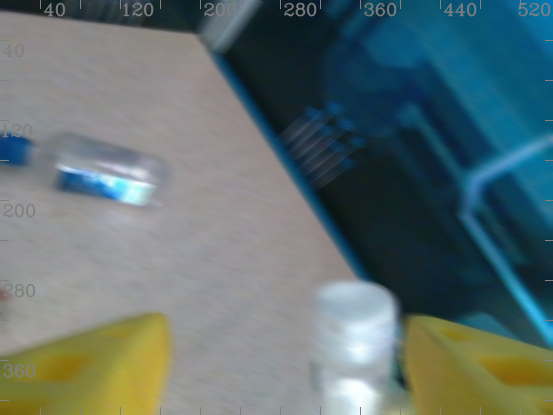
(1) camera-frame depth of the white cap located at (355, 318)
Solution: 15.5 centimetres
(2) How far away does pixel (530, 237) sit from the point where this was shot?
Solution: 51.4 centimetres
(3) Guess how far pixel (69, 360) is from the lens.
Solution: 7.1 centimetres
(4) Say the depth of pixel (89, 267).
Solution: 36.9 centimetres
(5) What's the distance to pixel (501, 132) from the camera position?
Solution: 49.6 centimetres
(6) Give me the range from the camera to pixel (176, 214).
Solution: 46.8 centimetres
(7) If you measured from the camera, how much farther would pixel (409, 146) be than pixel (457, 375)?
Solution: 50.9 centimetres
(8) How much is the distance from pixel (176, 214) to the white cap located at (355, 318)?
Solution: 35.6 centimetres
